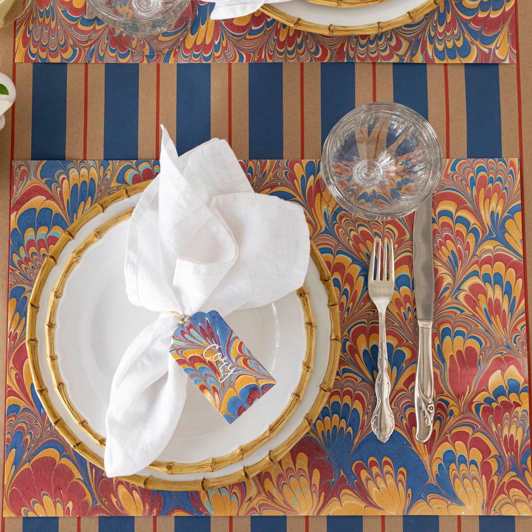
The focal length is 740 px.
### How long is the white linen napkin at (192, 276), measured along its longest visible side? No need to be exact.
about 263 mm

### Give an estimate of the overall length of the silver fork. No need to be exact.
about 173 mm

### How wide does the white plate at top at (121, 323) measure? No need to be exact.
about 208 mm

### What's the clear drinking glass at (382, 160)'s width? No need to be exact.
about 102 mm

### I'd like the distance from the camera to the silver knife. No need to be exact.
about 649 mm

